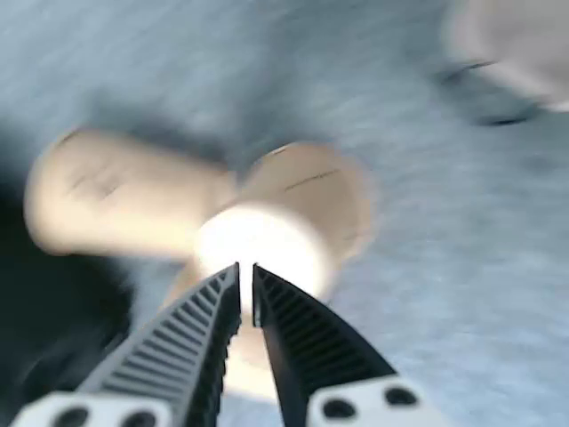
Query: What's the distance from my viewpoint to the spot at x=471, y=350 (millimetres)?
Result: around 236 mm
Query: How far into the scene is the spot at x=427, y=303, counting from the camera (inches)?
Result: around 9.3 in
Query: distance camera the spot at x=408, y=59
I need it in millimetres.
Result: around 198 mm
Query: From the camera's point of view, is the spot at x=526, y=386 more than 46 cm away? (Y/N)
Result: N
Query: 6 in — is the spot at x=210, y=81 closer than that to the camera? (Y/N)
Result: N
